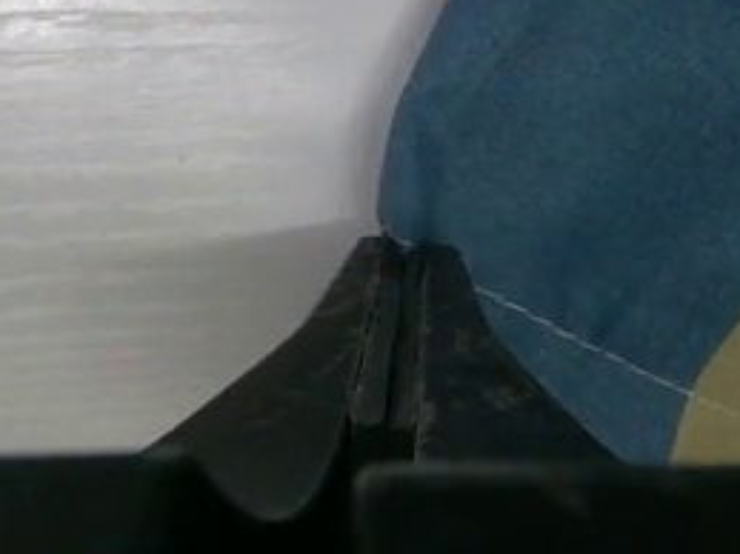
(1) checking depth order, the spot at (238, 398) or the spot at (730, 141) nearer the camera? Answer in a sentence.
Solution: The spot at (238, 398) sits closer.
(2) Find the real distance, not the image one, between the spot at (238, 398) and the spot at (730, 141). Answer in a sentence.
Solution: The distance is about 8.2 cm.
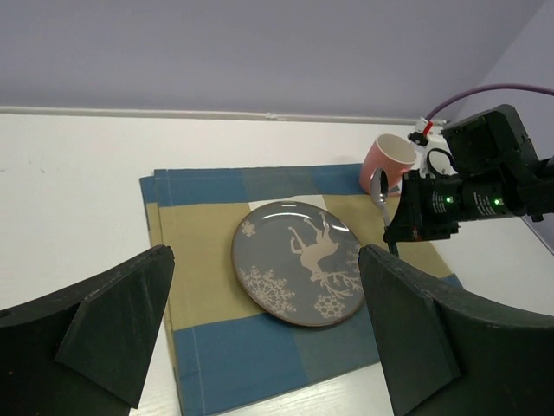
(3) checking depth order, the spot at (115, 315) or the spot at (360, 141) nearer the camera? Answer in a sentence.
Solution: The spot at (115, 315) sits closer.
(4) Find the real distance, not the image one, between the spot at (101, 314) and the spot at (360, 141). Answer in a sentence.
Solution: The distance is about 74.6 cm.
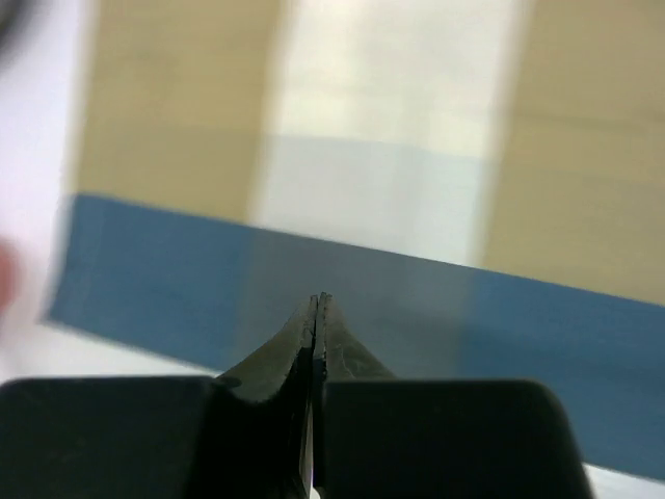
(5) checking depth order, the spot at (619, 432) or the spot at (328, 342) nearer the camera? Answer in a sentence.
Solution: The spot at (328, 342) sits closer.
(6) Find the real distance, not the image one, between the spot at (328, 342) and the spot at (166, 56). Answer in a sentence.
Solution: The distance is about 25.7 cm.
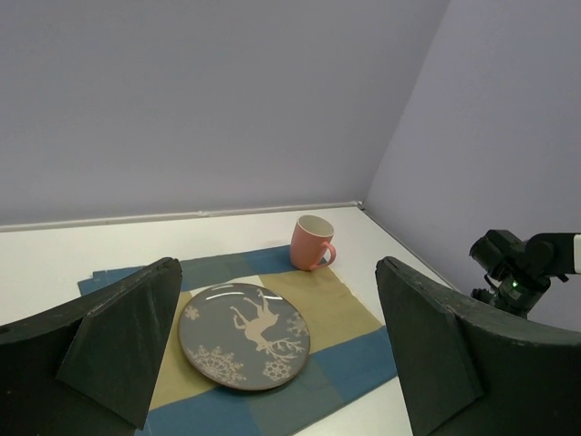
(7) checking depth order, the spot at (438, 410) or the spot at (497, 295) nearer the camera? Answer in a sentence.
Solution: The spot at (438, 410) sits closer.
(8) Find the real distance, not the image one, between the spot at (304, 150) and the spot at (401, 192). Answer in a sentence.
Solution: The distance is about 33.6 cm.
